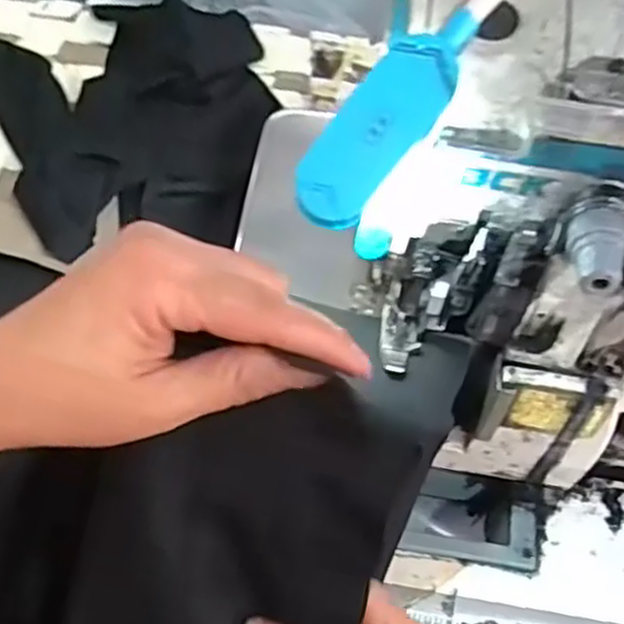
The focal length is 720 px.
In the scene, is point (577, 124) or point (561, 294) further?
point (561, 294)

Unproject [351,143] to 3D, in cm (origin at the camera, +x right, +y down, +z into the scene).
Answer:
(1.3, -5.8, 29.0)

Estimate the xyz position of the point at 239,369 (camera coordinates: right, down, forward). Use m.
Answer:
(-0.025, 0.021, 0.239)

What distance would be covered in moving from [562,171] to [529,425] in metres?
0.143

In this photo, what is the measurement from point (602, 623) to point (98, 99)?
52.9cm

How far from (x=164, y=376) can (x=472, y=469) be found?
0.885ft

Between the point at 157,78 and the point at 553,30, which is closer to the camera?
the point at 553,30

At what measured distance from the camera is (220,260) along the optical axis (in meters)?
0.239

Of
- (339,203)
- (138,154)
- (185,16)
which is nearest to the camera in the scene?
(339,203)

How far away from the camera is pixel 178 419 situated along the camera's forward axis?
0.239 meters

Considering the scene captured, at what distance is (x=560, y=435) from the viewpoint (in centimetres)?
40.8

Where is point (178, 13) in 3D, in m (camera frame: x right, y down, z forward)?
(-0.120, -0.246, 0.691)

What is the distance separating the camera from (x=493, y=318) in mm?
382

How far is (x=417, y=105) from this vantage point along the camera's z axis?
0.294 metres

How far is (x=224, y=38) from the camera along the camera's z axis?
67.4 cm

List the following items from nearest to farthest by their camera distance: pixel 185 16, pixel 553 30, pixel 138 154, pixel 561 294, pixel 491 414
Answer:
pixel 553 30 → pixel 561 294 → pixel 491 414 → pixel 138 154 → pixel 185 16

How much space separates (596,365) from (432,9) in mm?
189

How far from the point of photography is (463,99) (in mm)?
310

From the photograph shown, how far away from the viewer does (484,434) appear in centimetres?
40.7

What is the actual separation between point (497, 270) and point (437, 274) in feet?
0.111

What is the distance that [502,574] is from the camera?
0.422 meters

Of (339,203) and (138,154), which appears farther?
(138,154)

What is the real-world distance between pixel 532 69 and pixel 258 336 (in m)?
0.161
